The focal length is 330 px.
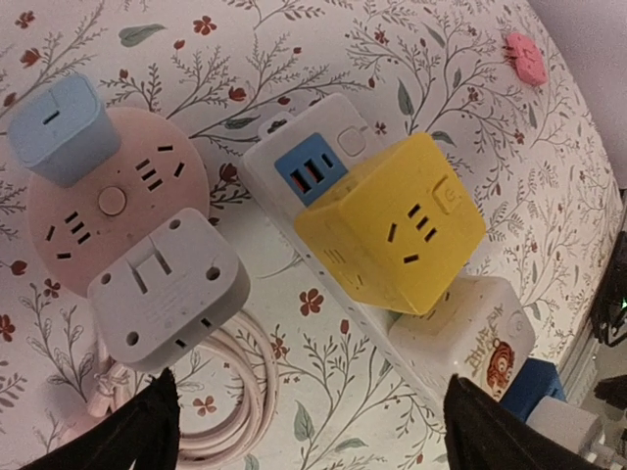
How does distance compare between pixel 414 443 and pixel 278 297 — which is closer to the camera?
pixel 278 297

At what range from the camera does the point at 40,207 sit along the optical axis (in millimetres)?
129

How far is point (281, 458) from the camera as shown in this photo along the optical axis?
0.620 ft

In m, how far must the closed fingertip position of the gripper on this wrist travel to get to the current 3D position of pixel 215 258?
0.064

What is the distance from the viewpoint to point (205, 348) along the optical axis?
178mm

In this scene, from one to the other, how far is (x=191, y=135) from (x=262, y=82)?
0.059 meters

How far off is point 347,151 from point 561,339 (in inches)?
13.78

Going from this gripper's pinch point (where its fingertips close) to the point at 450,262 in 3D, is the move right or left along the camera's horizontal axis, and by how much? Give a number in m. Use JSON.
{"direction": "right", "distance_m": 0.059}

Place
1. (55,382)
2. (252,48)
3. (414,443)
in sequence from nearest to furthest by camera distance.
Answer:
(55,382), (252,48), (414,443)

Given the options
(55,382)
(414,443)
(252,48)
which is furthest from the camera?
(414,443)

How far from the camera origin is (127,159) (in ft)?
0.484

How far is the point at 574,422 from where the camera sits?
125 millimetres

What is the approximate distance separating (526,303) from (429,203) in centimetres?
23.7

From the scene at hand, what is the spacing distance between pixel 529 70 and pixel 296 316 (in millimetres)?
369

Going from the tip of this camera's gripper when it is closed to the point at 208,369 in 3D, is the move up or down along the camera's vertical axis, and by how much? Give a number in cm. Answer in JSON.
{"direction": "down", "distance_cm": 3.0}

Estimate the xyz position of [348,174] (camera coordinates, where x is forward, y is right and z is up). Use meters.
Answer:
(0.172, 0.020, 0.029)

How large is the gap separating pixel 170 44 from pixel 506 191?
12.04 inches

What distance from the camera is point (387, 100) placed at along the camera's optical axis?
0.781 feet

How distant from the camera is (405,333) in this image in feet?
0.560

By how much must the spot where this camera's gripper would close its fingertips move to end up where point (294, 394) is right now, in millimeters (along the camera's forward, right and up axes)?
(103, -11, -53)

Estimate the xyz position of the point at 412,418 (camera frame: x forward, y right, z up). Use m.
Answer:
(0.226, 0.080, -0.147)

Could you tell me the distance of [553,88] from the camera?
1.129ft

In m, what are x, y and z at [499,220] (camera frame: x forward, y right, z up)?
(0.272, 0.172, 0.009)

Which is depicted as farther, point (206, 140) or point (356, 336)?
point (356, 336)

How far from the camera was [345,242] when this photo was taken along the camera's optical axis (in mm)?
132

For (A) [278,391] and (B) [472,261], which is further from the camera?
(B) [472,261]

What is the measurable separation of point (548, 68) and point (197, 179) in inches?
18.81
